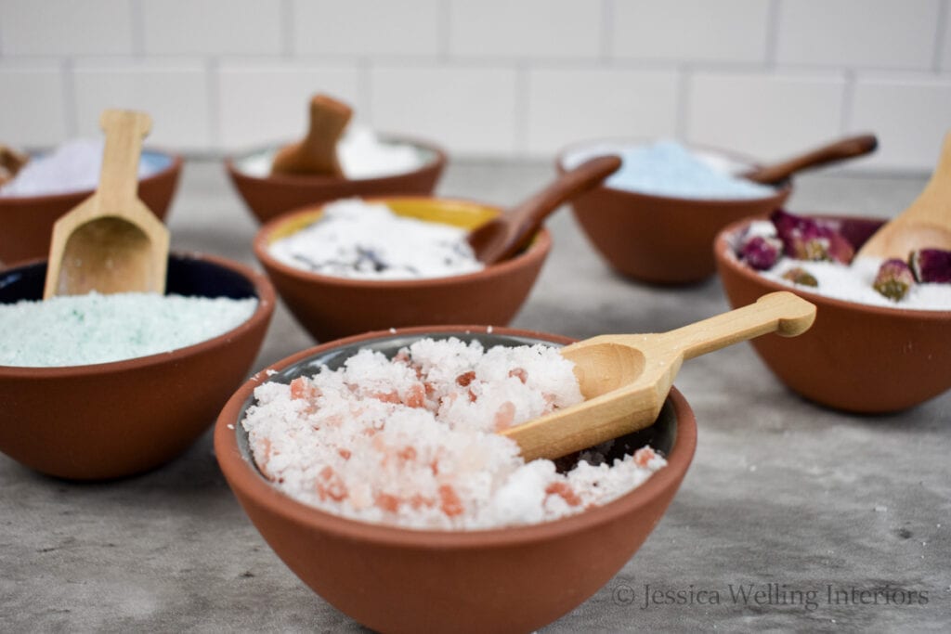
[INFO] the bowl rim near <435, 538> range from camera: 32.0 centimeters
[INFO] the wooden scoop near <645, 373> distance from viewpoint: 37.0 centimeters
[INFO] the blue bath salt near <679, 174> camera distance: 61.8 centimeters
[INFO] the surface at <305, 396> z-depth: 38.0 centimeters
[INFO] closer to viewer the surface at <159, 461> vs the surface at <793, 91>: the surface at <159, 461>
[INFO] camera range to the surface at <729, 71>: 81.0 centimeters
